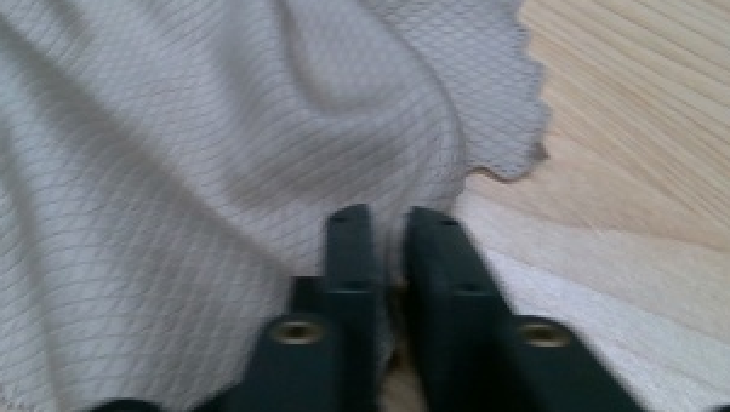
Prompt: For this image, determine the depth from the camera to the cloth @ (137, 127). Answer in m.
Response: 0.111 metres.

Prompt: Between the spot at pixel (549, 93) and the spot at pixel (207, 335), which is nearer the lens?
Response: The spot at pixel (207, 335) is nearer.

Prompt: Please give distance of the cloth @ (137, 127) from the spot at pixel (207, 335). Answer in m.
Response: 0.050 metres or so.

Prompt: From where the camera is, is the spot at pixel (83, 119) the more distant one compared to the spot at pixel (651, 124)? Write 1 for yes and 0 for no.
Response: 0

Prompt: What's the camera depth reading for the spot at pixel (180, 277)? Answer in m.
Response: The depth is 0.091 metres.

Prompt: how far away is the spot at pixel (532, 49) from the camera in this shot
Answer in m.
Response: The depth is 0.144 metres.

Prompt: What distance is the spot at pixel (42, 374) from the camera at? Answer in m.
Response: Estimated at 0.086 metres.

